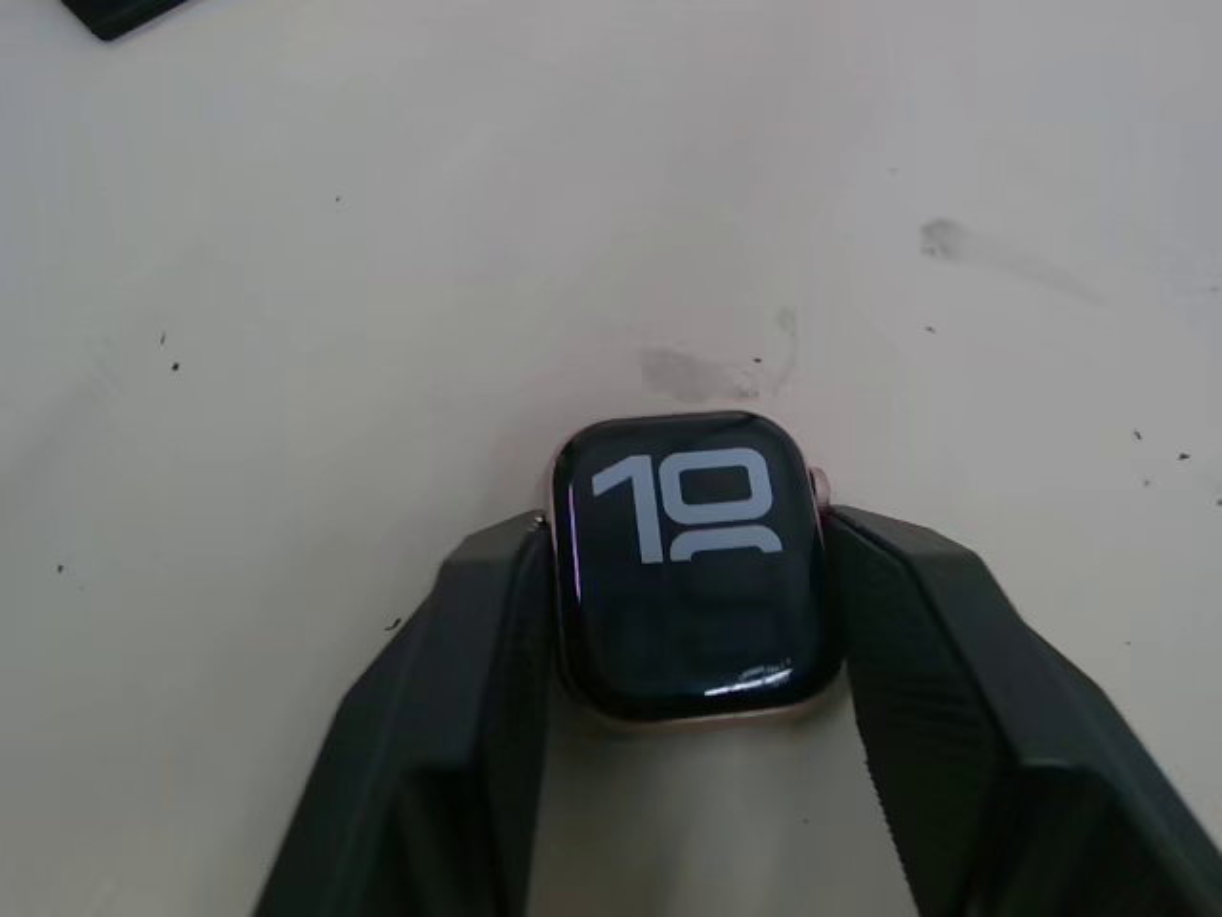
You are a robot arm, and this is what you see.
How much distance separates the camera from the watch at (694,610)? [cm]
The watch at (694,610) sits about 8.9 centimeters away.
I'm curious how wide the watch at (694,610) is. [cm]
I'd say 3.3 centimeters.
